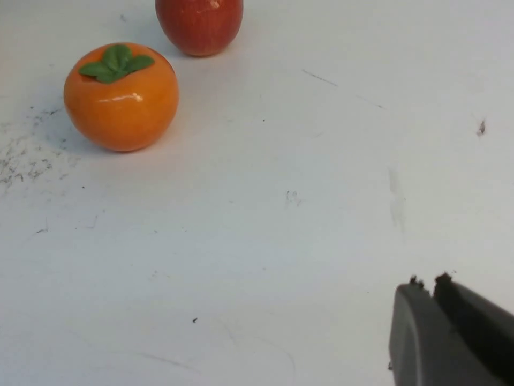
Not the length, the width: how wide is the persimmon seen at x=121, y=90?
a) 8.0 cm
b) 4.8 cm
a
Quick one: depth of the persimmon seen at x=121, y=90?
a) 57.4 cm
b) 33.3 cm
b
